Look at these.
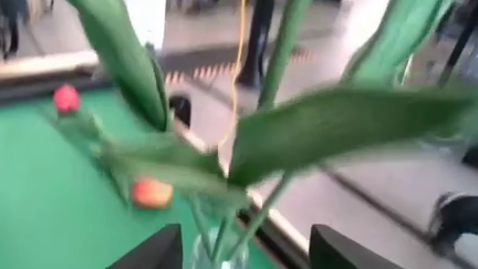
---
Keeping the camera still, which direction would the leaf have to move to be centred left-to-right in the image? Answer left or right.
left
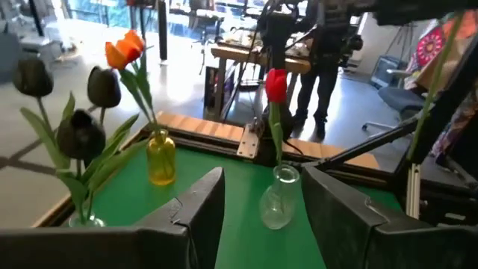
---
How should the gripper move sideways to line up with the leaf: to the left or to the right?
left
